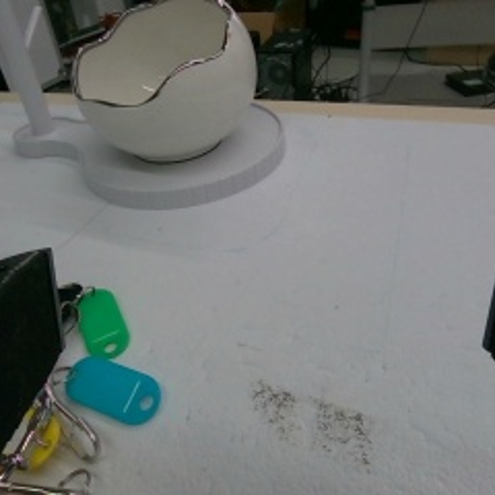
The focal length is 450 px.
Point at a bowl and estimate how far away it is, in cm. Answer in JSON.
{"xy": [133, 73], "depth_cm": 36.6}
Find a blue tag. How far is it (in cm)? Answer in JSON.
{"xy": [108, 386], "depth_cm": 19.5}
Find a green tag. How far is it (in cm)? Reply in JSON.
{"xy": [104, 333], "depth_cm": 22.0}
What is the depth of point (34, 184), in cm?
36.5
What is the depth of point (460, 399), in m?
0.180
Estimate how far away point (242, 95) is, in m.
0.312
